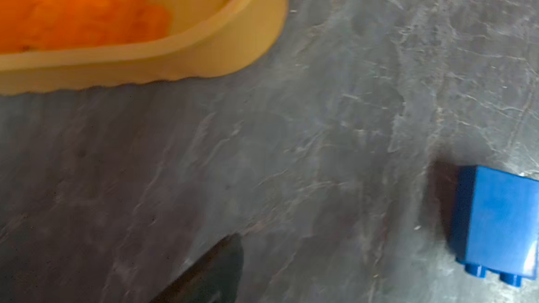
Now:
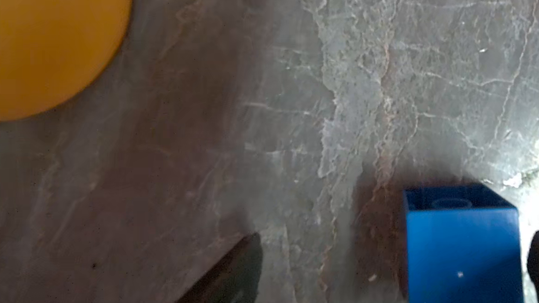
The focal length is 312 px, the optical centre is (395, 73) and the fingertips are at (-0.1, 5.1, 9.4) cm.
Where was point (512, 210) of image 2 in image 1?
out of view
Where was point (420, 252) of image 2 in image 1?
[481, 199]
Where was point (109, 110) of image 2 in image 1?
[254, 84]
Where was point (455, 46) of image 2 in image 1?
[487, 81]
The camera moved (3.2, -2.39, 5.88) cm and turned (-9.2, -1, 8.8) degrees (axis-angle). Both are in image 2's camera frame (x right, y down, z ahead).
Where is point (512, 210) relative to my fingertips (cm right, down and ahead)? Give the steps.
In image 1: out of view, so can't triangulate
Estimated depth ~ 8.5 cm
Right of the camera ~ 3.2 cm
Down from the camera ~ 3.5 cm
From the fingertips = (right, down, depth) - fingertips = (3.2, 3.5, 8.5) - (-0.1, 5.1, 9.4) = (3.3, -1.6, -0.9) cm
Would closing now pinch that exact spot? no
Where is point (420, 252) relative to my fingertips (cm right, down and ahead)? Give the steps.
In image 1: (481, 199)
Lens distortion: small
Corrected for the turn = (481, 199) rotated by (9.2, 1, -8.8) degrees = (497, 130)
Shift in y = 130 - 252 = -122 px
Pixels from centre = 130 - 73 = 57 px
Depth = (focal length * move down - pixels from centre * move ahead) / shift = (312 * (-2.39) - 57 * 5.88) / (-122) = (-745.68 - 335.16) / (-122) = -1080.84 / (-122) = 8.9 cm
Right of the camera ~ 0.7 cm
Down from the camera ~ 4.8 cm
From the fingertips = (right, down, depth) - fingertips = (0.7, 4.8, 8.9) - (-0.1, 5.1, 9.4) = (0.8, -0.3, -0.5) cm
Would closing now pinch that exact spot? yes
